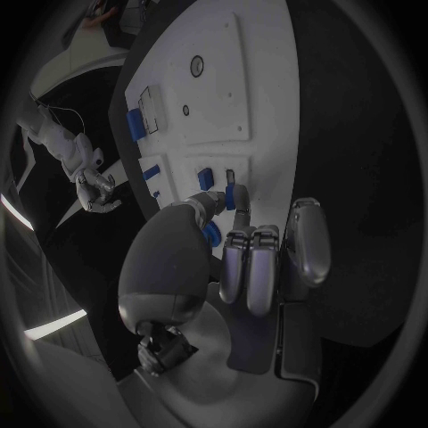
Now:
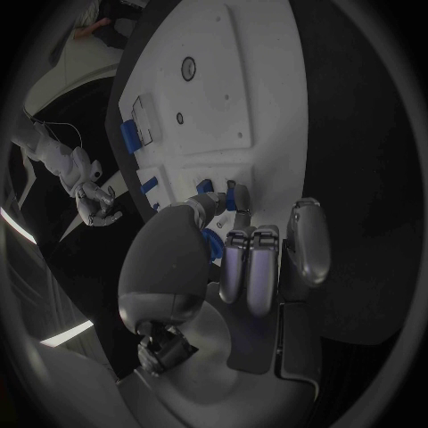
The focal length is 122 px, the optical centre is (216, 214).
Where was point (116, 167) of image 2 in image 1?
[117, 155]
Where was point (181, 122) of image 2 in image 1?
[187, 114]
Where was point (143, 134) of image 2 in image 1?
[148, 122]
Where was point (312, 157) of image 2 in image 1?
[303, 152]
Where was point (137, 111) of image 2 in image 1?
[145, 100]
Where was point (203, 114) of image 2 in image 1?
[208, 108]
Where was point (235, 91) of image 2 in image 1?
[237, 90]
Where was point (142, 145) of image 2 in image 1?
[146, 134]
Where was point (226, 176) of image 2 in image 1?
[225, 165]
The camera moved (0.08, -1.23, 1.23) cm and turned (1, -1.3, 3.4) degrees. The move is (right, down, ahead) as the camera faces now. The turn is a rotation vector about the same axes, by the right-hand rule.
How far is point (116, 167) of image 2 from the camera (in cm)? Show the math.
Same point in image 1: (117, 155)
Lens distortion: too large to triangulate
Depth by eye ≈ 113.9 cm
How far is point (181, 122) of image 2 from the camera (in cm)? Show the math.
Same point in image 1: (187, 114)
Lens distortion: too large to triangulate
Depth by eye ≈ 13.4 cm
